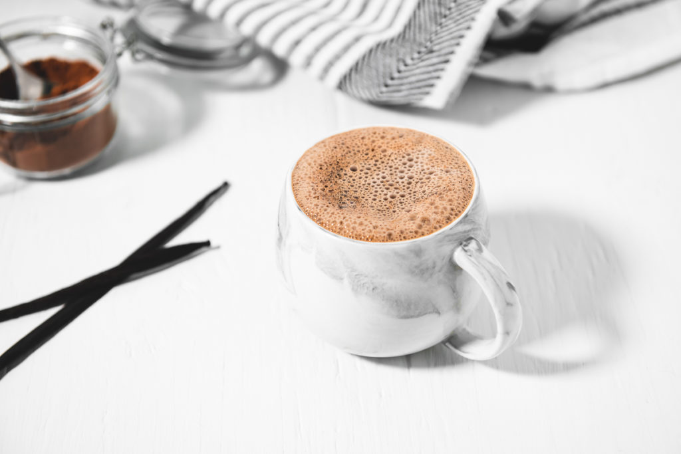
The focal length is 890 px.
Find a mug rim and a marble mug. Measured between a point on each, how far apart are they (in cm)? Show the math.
Mug rim: at (391, 242), depth ≈ 36.9 cm
Marble mug: at (397, 284), depth ≈ 37.4 cm
Difference across the image ≈ 1.8 cm
Depth difference = 37.4 - 36.9 = 0.5 cm
Distance = √(difference across the image² + depth difference²) = √(1.8² + 0.5²) = 1.9 cm
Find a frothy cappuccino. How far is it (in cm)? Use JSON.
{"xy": [383, 183], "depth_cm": 41.0}
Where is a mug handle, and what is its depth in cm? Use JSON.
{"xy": [497, 300], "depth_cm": 37.0}
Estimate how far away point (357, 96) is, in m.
0.564
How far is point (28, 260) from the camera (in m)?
0.473
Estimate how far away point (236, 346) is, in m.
0.433
